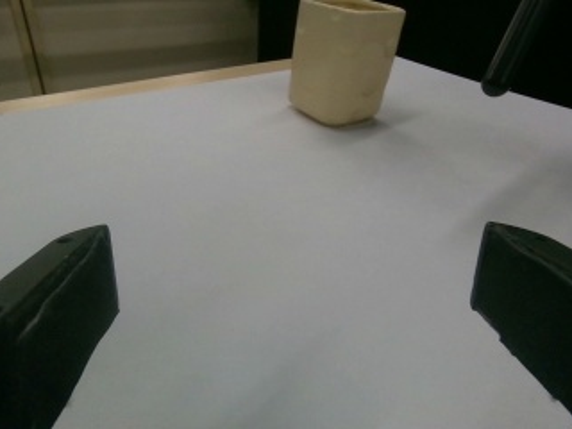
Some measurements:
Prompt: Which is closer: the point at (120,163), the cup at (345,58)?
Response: The point at (120,163)

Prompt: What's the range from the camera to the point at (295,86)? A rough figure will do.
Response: Roughly 406 mm

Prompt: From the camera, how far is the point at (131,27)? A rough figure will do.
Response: Roughly 1411 mm

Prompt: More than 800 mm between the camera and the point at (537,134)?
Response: No

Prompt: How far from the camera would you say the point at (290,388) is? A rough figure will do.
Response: Roughly 168 mm

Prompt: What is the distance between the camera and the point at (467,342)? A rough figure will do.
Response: Roughly 203 mm

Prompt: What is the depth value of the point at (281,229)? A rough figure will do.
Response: Roughly 257 mm

